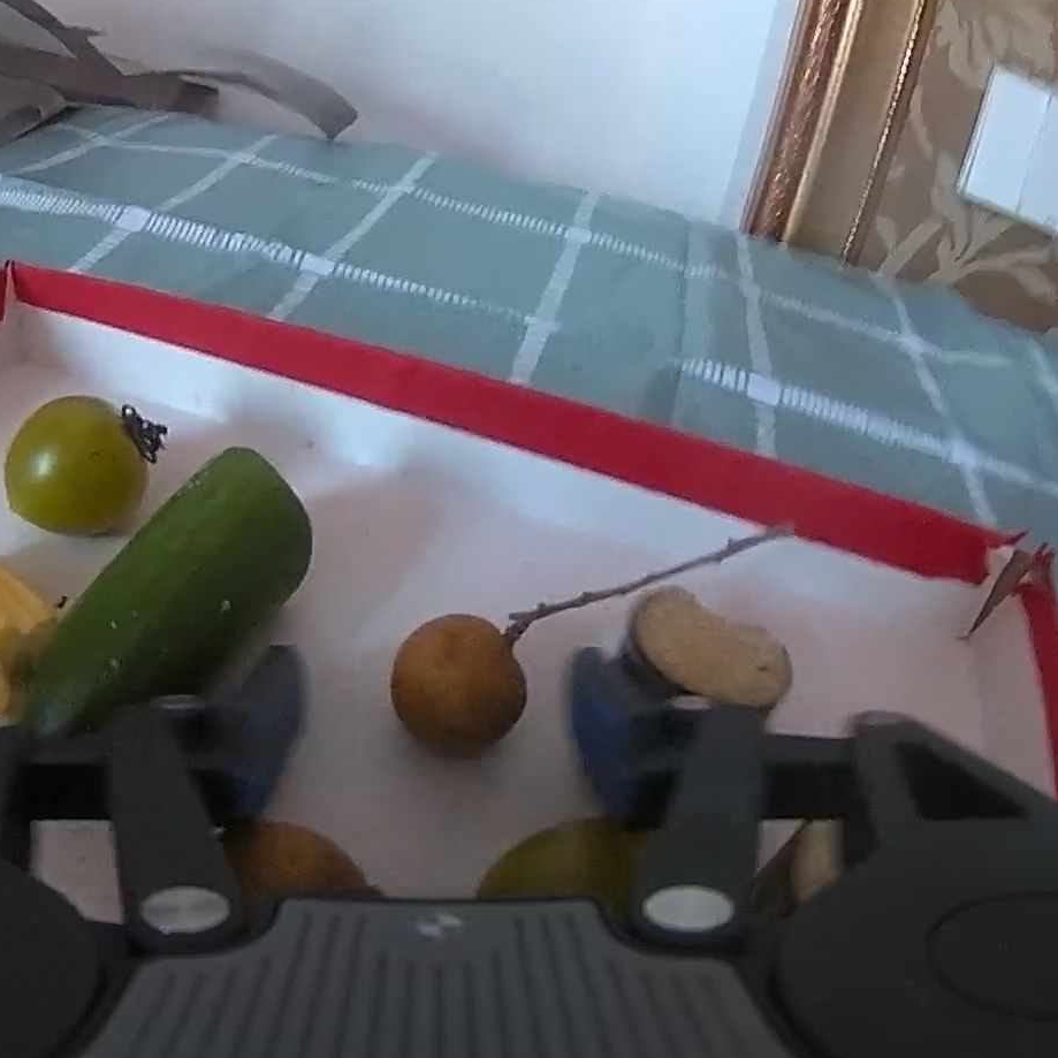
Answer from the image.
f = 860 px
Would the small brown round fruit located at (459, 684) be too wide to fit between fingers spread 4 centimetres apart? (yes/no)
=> no
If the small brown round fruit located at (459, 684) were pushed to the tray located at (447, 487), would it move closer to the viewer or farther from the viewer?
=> farther
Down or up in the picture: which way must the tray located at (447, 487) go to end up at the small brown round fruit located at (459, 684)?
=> down
